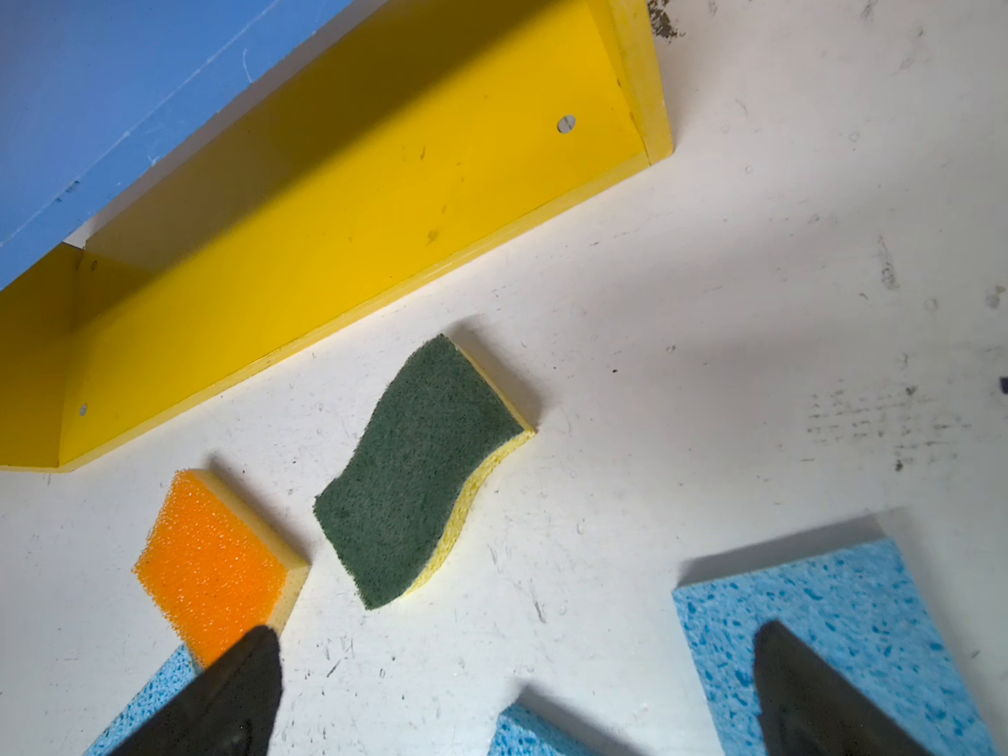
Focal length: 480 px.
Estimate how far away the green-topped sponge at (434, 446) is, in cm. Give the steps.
Physical size ≈ 11.1 cm
Endpoints: (348, 569), (485, 375)
Apparent size = √((485 − 348)² + (569 − 375)²) = 237 px
Depth = focal length × physical size ÷ apparent size = 480 × 11.1 ÷ 237 = 22.5 cm
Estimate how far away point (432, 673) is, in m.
0.226
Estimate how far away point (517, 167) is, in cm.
25.2
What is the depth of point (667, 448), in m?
0.203
